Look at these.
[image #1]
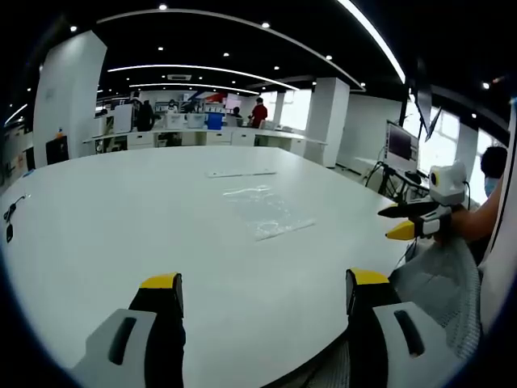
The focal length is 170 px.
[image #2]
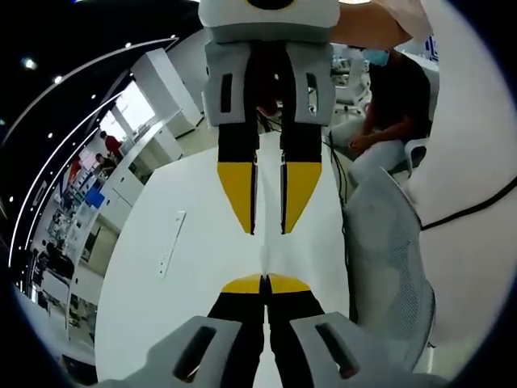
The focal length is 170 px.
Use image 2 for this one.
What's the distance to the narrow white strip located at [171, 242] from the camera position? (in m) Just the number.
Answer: 0.573
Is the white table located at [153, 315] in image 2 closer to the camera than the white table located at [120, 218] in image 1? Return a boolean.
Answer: False
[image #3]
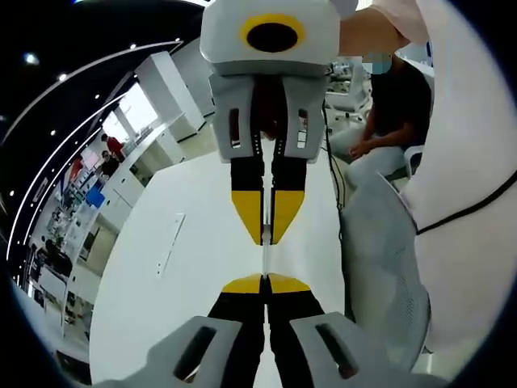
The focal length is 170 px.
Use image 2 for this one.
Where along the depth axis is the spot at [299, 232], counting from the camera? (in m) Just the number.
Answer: 0.434
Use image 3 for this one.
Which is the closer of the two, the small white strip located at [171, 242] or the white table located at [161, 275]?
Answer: white table
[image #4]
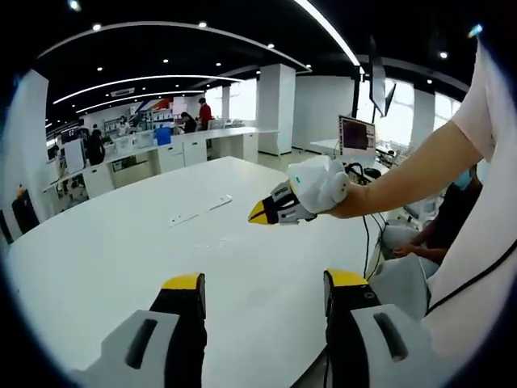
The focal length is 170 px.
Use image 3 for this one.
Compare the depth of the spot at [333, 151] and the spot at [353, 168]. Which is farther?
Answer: spot at [333, 151]
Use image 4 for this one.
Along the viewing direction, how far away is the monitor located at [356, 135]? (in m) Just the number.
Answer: 0.831
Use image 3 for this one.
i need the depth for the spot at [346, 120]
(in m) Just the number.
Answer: 1.851
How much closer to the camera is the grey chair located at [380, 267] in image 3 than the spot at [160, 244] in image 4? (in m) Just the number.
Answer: 0.198
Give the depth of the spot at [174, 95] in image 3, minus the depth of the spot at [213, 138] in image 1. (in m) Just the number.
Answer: 0.796
